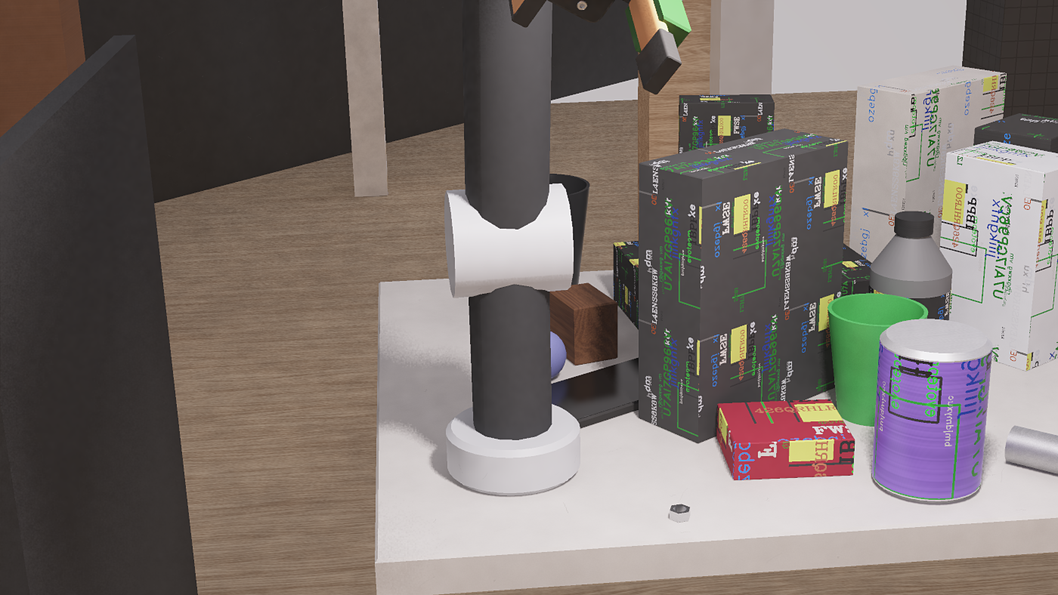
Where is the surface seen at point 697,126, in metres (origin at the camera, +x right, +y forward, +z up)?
(0.161, 1.403, 0.164)

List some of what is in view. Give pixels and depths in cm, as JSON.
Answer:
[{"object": "block", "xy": [585, 323], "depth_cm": 123.8}, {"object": "box", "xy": [1004, 248], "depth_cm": 120.2}]

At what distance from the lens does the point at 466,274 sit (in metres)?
0.974

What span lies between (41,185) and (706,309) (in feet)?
1.554

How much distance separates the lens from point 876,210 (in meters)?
1.383

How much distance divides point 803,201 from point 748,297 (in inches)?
3.37

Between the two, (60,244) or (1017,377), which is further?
(1017,377)

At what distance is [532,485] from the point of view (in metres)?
1.017

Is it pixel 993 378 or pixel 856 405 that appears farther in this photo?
pixel 993 378

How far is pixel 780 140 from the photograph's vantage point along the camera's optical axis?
1.128 m

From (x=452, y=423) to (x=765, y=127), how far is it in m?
0.511

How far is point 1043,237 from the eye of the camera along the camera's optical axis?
1.178 m

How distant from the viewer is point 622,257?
1.357 meters

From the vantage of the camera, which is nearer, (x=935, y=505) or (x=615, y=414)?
(x=935, y=505)

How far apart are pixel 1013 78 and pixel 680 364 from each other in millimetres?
1574

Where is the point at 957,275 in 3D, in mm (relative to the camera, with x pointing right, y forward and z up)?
(365, 1246, 18)

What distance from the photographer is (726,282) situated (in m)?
1.070

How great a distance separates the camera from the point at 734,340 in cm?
109.2
